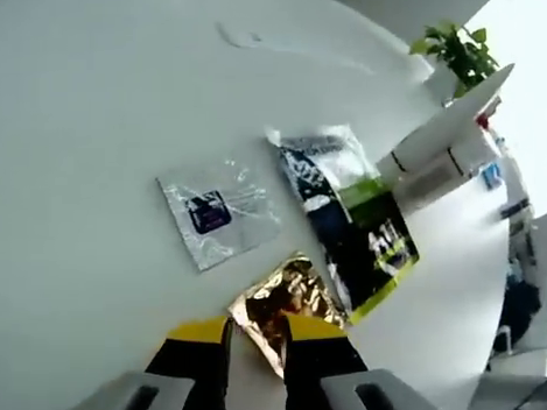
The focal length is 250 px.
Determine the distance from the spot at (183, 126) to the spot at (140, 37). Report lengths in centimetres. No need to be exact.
13

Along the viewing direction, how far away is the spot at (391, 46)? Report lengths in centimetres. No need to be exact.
72

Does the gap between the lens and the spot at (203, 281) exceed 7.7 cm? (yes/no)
Yes

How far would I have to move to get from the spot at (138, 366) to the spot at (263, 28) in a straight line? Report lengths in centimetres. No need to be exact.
38

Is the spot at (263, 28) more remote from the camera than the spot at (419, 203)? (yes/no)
Yes

